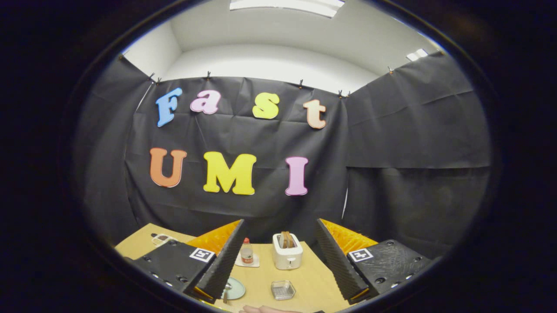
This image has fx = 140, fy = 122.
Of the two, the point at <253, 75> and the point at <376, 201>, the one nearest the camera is the point at <376, 201>.
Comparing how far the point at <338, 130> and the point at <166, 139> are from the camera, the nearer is the point at <166, 139>.
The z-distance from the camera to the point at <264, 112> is 983 millimeters.
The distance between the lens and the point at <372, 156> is 733 millimeters.
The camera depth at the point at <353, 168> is 937 millimeters.
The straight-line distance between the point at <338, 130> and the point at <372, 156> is 411 millimeters.
